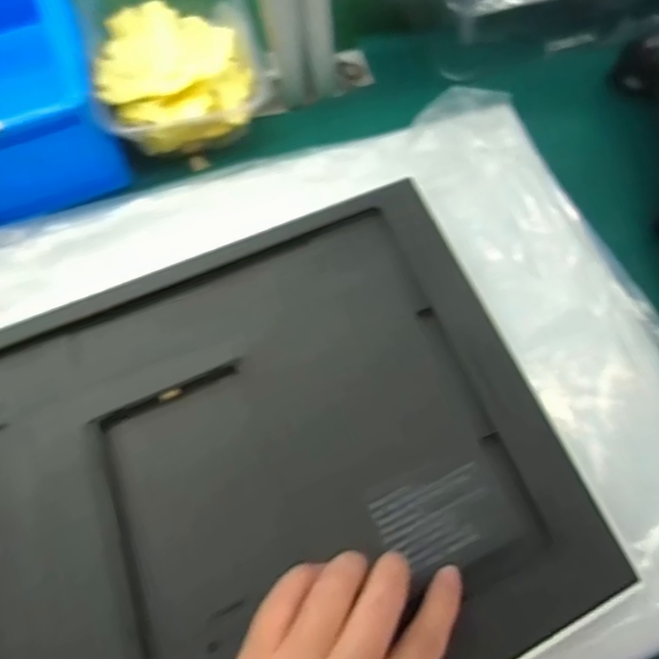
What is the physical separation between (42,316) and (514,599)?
0.290 metres

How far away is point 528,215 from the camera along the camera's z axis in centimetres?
33.6

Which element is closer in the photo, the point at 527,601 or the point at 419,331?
the point at 527,601

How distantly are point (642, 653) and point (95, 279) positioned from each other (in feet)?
1.132

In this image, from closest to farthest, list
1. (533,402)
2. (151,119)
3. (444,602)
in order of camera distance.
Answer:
(444,602) < (533,402) < (151,119)

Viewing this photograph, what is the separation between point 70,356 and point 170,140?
0.149 metres

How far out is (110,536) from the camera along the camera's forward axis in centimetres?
29.2

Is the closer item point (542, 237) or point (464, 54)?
point (542, 237)

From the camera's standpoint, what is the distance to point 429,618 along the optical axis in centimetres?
25.6

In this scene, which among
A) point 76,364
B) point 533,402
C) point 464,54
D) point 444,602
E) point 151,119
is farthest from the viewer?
point 464,54

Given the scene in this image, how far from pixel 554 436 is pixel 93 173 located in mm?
325

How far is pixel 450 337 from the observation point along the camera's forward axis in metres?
0.306

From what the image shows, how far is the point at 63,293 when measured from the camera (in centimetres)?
34.1

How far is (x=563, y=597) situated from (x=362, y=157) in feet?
0.857

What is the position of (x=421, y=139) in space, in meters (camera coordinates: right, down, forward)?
(0.061, -0.127, 0.339)

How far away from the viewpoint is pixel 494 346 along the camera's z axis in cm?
30.3

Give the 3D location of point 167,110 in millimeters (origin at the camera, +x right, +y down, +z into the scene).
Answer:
(-107, -148, 355)

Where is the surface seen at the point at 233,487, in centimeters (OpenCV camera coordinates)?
(-4.5, 7.4, 29.6)

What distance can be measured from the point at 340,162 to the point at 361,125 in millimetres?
35

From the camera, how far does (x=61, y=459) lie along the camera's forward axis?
30.3 centimetres

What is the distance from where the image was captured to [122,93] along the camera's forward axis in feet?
1.176

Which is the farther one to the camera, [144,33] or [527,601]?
[144,33]

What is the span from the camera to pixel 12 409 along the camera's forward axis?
0.316 m
